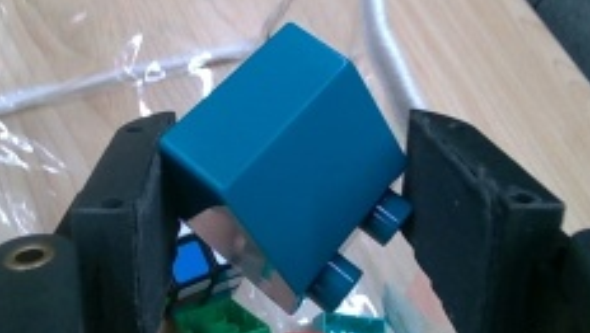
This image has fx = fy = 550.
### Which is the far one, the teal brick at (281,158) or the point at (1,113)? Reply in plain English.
Of the teal brick at (281,158) and the point at (1,113), the one with the larger depth is the point at (1,113).

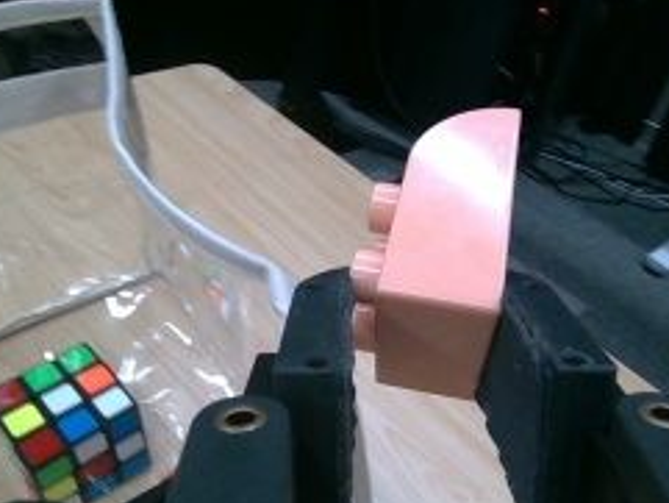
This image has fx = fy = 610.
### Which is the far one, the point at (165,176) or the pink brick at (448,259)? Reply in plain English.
Of the point at (165,176) and the pink brick at (448,259), the one with the larger depth is the point at (165,176).

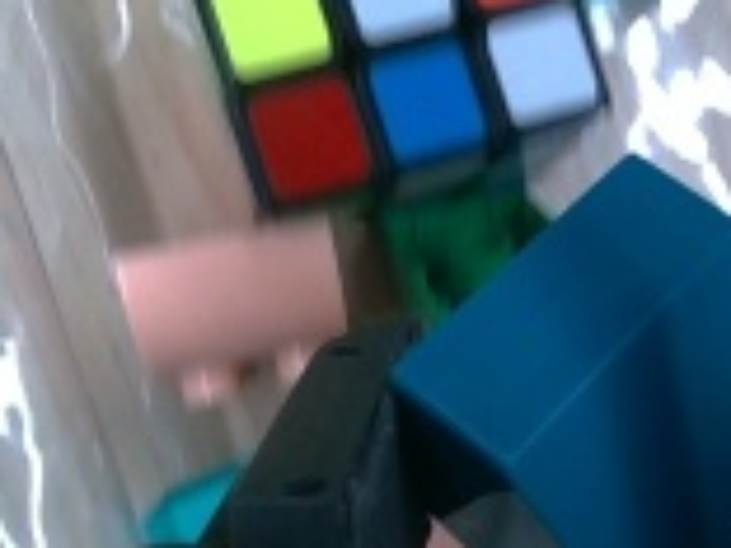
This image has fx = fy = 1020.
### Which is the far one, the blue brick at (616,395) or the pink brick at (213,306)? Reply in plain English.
Of the blue brick at (616,395) and the pink brick at (213,306), the one with the larger depth is the pink brick.

